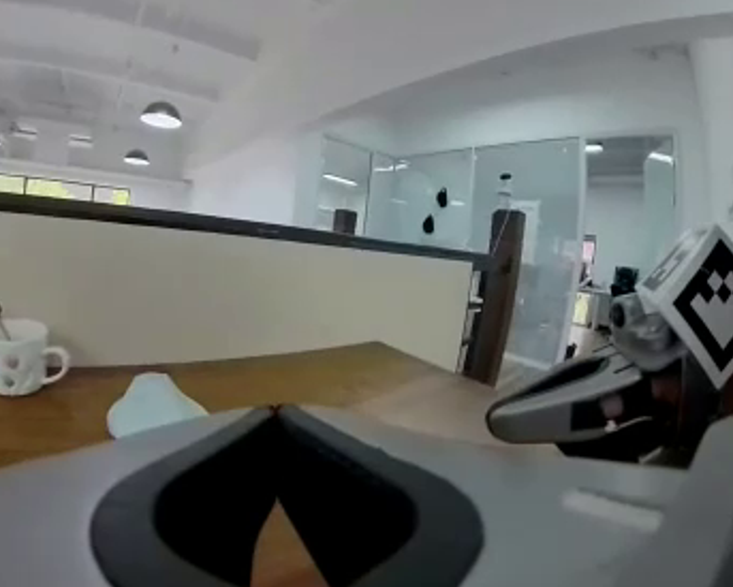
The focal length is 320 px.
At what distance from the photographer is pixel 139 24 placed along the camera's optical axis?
2.39 meters

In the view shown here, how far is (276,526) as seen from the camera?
0.873ft

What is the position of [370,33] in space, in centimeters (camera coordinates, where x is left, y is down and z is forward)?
(-16.4, -232.1, 240.5)

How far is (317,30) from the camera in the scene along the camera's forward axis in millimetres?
2884

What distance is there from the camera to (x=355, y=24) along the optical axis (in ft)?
8.21

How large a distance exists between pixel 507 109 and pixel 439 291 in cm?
357.0

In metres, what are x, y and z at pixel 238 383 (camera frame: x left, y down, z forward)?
(0.214, 0.161, 0.523)

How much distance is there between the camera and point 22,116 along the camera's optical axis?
2718mm

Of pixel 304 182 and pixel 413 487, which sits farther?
pixel 304 182

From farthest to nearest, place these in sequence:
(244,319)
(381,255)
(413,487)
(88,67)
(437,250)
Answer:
(88,67) → (437,250) → (381,255) → (244,319) → (413,487)

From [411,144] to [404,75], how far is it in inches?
93.56

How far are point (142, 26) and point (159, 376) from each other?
4542mm

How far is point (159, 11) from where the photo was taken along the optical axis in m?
2.36

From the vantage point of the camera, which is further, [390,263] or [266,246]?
[390,263]

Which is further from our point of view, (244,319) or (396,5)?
(396,5)

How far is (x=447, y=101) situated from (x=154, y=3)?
147.78 inches

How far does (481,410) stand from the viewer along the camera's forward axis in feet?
1.95

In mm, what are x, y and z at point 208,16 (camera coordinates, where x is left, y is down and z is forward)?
(1693, -3309, 2658)

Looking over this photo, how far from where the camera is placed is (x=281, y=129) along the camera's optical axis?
11.338 feet

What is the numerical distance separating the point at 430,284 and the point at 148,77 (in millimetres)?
5009

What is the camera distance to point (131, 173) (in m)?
4.27

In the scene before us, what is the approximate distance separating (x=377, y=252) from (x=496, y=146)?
3.89 meters

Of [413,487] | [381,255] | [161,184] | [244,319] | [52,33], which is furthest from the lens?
[161,184]
